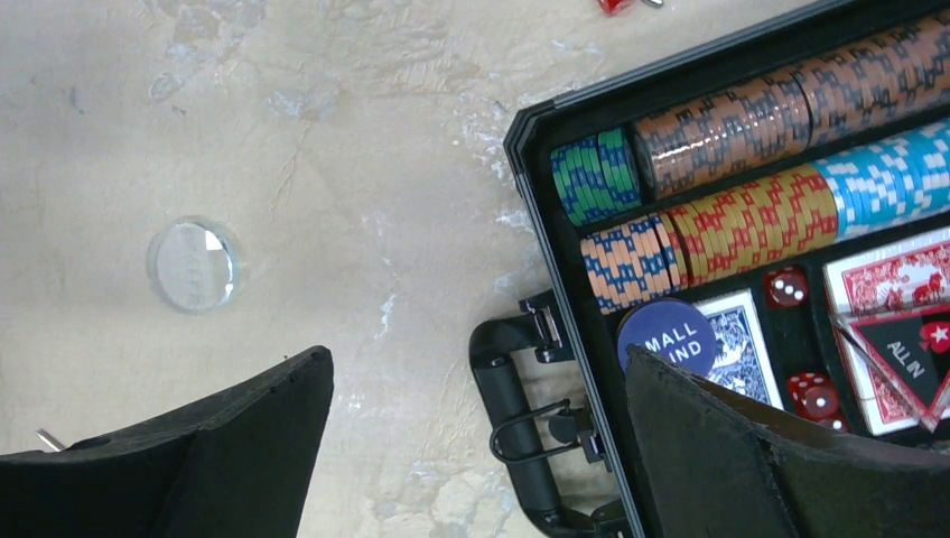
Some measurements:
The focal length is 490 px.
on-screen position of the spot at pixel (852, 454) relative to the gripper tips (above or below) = Below
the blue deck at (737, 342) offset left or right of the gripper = Right by 127 mm
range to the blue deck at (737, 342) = 239 mm
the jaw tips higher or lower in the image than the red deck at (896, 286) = Lower
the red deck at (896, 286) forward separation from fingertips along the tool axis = 70 mm
